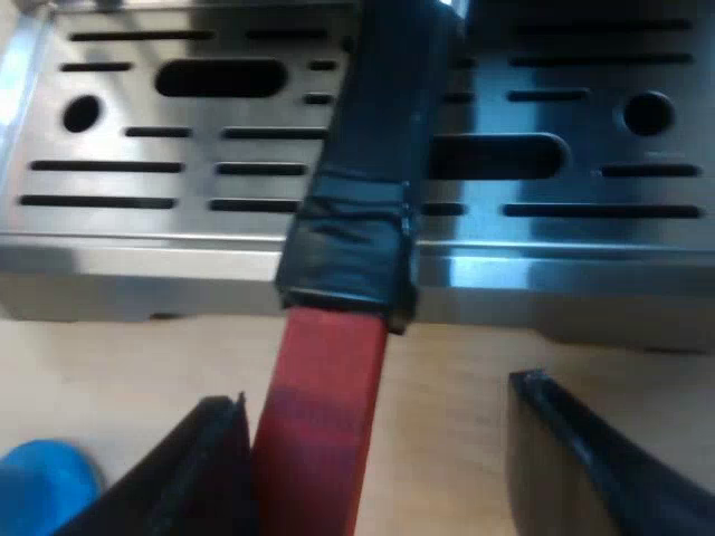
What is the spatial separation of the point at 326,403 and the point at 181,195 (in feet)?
0.53

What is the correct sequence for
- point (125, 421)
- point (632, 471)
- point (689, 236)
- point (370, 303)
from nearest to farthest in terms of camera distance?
1. point (632, 471)
2. point (370, 303)
3. point (689, 236)
4. point (125, 421)

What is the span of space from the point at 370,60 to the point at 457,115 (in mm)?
115

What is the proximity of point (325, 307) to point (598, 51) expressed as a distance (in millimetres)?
184

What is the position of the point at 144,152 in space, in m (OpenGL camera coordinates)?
(-0.088, 0.051, -0.271)

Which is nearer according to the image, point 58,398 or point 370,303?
point 370,303

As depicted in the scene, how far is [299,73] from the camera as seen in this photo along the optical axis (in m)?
0.28

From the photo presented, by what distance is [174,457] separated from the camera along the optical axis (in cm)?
10.1

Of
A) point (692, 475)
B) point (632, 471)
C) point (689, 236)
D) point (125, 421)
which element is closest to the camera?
point (632, 471)

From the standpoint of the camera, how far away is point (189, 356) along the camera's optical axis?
0.30m

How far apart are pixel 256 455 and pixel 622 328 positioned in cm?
16.4

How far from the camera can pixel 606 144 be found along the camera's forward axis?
24.4 centimetres

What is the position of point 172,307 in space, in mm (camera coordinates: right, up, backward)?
(-79, -11, -276)

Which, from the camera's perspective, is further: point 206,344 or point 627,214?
point 206,344

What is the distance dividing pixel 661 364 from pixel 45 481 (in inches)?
9.59

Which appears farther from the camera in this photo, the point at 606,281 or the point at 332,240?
the point at 606,281

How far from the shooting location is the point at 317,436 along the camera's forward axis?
122 mm

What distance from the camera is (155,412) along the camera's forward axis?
0.960ft

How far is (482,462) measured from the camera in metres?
0.27

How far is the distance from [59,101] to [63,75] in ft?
0.04

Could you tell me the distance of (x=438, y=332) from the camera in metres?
0.29

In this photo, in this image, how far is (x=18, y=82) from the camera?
29.4 cm

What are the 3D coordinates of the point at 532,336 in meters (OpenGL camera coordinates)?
(0.068, -0.023, -0.282)
